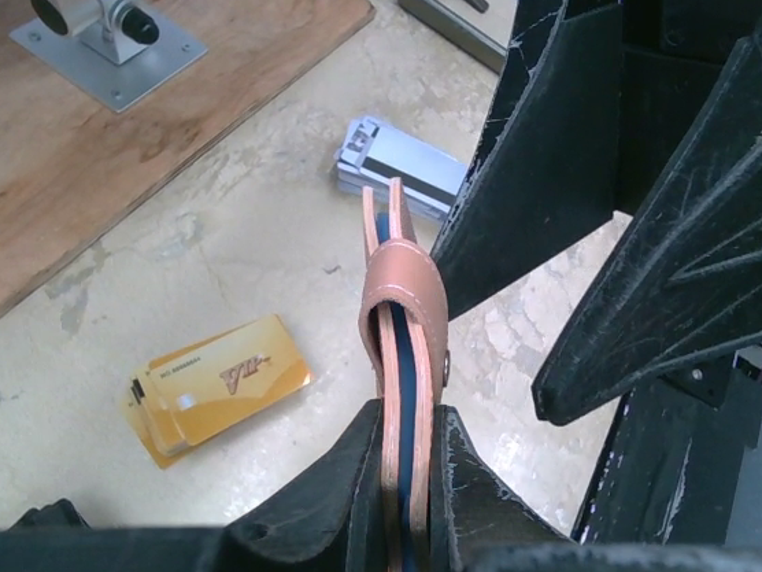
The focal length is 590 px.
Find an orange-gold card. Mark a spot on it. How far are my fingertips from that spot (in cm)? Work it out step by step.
Where the fingertips would meet: pixel (414, 415), depth ≈ 14.8 cm
Orange-gold card: pixel (204, 386), depth ≈ 36.3 cm
Forward = object depth − fingertip depth = 36.3 − 14.8 = 21.5 cm
Right of the fingertips ≈ -14.1 cm
Down from the fingertips ≈ 1.7 cm
Distance = √(forward² + right² + down²) = √(21.5² + (-14.1)² + 1.7²) = 25.8 cm
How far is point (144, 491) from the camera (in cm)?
35.5
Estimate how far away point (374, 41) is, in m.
0.57
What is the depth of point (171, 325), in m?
0.40
